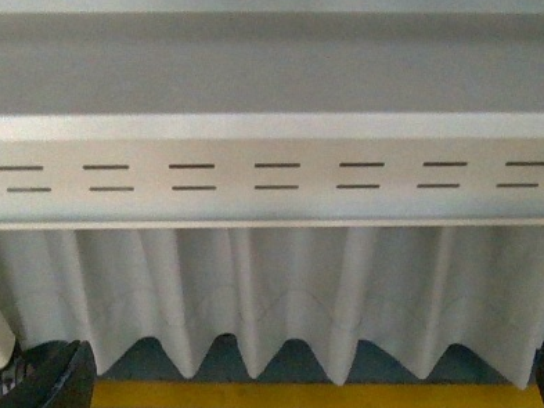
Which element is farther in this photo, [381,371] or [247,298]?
[381,371]

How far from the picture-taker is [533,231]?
2.361 ft

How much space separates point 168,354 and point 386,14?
0.549 m

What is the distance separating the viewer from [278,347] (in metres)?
0.792

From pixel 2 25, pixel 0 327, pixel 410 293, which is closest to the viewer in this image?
pixel 2 25

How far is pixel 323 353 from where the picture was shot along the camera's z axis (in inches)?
31.42

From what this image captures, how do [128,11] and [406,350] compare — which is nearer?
[128,11]

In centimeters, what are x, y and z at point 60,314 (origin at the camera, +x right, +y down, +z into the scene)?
(-29.9, 15.7, 76.5)

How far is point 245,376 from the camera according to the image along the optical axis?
0.877 m

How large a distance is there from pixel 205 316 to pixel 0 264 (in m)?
0.285

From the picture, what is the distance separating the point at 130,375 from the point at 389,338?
1.341 feet

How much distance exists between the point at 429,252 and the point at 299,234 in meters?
0.186

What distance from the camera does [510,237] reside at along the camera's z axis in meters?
0.748

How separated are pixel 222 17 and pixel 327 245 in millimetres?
333

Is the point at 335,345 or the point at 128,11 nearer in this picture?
the point at 128,11

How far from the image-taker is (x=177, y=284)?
72.8cm

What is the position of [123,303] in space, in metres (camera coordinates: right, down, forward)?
(-0.214, 0.144, 0.788)

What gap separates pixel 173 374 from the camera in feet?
2.835

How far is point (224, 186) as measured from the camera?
0.545 m

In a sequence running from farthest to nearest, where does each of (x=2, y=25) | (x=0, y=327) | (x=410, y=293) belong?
(x=410, y=293) > (x=0, y=327) > (x=2, y=25)

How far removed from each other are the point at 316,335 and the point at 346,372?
0.078m

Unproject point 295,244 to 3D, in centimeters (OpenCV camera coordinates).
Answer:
(3.2, 5.5, 75.5)

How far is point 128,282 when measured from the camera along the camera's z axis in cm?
77.0
